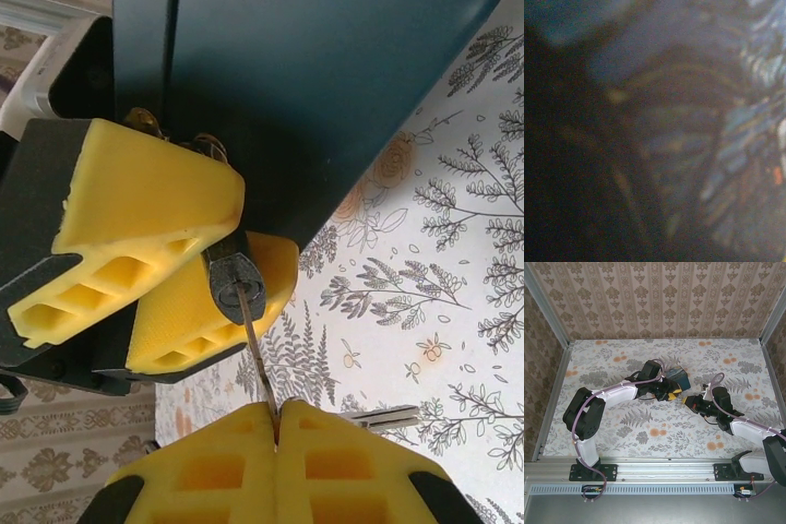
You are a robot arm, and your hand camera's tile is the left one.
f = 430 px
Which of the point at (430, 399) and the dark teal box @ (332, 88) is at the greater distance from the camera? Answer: The point at (430, 399).
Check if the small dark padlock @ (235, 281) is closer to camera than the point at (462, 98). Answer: Yes.
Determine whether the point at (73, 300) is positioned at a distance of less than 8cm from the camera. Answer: No.
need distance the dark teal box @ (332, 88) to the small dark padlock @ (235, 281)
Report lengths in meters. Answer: 0.048m.
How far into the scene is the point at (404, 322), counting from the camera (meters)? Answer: 0.211m.
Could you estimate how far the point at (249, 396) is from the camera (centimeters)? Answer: 37.2cm.
